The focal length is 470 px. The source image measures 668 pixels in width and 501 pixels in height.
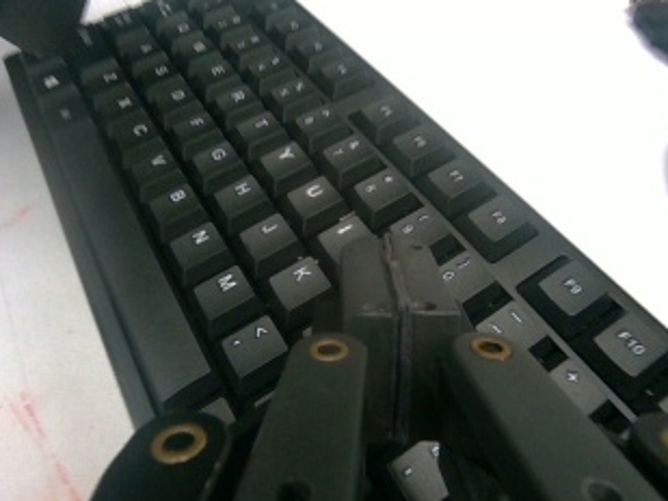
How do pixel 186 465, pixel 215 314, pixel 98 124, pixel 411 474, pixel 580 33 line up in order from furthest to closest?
pixel 580 33 → pixel 98 124 → pixel 215 314 → pixel 411 474 → pixel 186 465

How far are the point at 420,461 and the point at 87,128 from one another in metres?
0.160

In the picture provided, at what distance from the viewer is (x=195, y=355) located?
123 mm

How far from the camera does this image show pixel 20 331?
0.150 meters

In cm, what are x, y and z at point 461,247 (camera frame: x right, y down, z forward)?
(3.7, -0.1, 13.6)

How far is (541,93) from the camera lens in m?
0.201

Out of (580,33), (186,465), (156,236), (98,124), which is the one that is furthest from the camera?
(580,33)

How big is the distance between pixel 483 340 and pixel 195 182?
118 mm

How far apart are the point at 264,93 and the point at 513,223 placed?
0.105 meters

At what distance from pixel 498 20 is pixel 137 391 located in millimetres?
229

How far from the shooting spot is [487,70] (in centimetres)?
21.1

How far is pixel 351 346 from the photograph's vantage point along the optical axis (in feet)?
0.232

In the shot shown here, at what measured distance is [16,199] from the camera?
0.592 feet

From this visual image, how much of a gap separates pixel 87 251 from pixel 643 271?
18.0cm

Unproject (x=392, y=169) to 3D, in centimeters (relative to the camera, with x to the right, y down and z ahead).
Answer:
(1.9, -2.7, 15.4)

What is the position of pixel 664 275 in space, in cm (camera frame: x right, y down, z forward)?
(10.8, 0.8, 15.2)

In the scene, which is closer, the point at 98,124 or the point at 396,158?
the point at 396,158

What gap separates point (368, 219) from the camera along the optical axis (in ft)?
0.472

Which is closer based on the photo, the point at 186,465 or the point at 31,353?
the point at 186,465

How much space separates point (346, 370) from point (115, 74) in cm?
17.6

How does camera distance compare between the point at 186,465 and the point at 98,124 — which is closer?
the point at 186,465

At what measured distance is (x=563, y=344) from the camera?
0.389 ft

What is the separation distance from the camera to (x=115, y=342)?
5.19 inches
